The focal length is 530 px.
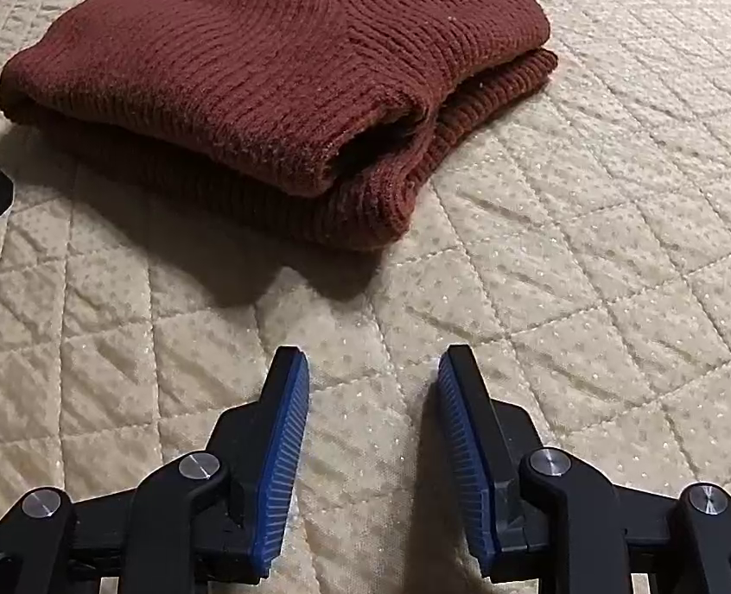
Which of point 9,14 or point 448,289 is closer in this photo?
point 448,289

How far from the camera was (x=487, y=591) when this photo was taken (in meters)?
0.099

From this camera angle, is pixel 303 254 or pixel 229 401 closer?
pixel 229 401

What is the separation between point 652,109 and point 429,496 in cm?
16.7

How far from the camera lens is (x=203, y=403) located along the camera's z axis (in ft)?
0.410

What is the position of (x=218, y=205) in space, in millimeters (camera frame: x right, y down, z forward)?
(-44, -27, 153)

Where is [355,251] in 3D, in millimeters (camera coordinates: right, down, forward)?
(-3, -13, 148)

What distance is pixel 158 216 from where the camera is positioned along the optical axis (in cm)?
15.8

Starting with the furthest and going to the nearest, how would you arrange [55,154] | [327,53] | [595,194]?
1. [55,154]
2. [595,194]
3. [327,53]

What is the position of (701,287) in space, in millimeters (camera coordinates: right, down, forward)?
(98, 0, 134)

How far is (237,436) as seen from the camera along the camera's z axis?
0.091 metres

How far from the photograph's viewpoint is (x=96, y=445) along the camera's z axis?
0.119 meters

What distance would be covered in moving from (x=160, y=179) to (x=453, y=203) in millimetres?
92

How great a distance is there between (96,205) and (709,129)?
23.2cm

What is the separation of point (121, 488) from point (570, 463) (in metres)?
0.099

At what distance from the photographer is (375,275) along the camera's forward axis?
14.3 centimetres

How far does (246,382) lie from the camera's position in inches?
5.04

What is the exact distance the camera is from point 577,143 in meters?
0.168

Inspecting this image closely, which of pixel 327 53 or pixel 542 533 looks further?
pixel 327 53

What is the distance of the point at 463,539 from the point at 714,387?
3.02 inches

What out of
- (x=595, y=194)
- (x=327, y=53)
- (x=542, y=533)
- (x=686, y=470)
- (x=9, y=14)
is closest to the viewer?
(x=542, y=533)

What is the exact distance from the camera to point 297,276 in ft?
0.473

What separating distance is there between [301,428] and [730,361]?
0.376 ft
